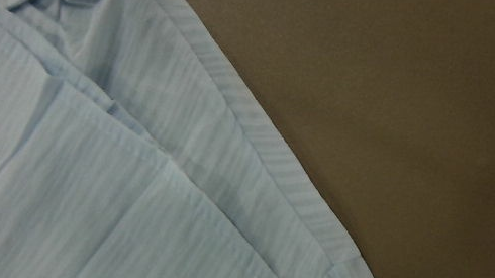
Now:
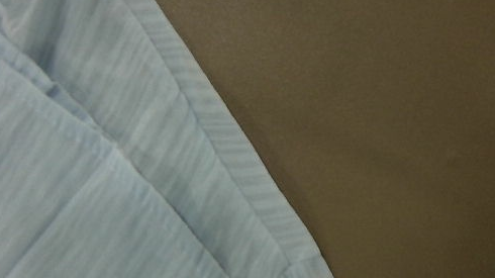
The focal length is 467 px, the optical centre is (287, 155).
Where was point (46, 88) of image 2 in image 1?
[107, 106]
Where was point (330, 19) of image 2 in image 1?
[365, 35]
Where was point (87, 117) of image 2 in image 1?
[144, 132]
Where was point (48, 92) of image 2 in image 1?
[109, 110]
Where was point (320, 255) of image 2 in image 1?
[360, 255]
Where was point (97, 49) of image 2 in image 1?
[150, 68]
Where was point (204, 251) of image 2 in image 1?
[254, 253]
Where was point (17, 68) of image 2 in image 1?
[80, 88]
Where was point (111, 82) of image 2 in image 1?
[164, 99]
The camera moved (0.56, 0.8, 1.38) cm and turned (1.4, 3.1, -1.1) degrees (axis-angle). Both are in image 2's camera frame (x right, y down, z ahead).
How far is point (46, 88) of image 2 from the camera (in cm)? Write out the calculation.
In image 1: (107, 106)
Lens distortion: small
With the camera's turn undone = (107, 106) rotated by (-1.4, -3.1, 1.1) degrees = (79, 113)
Disparity in x = 79 - 46 = 33 px
Pixels from centre = 79 - 287 = -208 px
Depth = (focal length * move right - pixels from centre * move ahead) / disparity = (467 * 0.56 - (-208) * 1.38) / 33 = (261.52 - (-287.04)) / 33 = 548.56 / 33 = 16.6 cm
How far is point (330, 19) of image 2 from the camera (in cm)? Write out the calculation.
In image 1: (365, 35)
Lens distortion: small
With the camera's turn undone = (365, 35) rotated by (-1.4, -3.1, 1.1) degrees = (341, 49)
Disparity in y = 49 - 19 = 30 px
Pixels from centre = 49 - 155 = -106 px
Depth = (focal length * move down - pixels from centre * move ahead) / disparity = (467 * 0.8 - (-106) * 1.38) / 30 = (373.6 - (-146.28)) / 30 = 519.88 / 30 = 17.3 cm
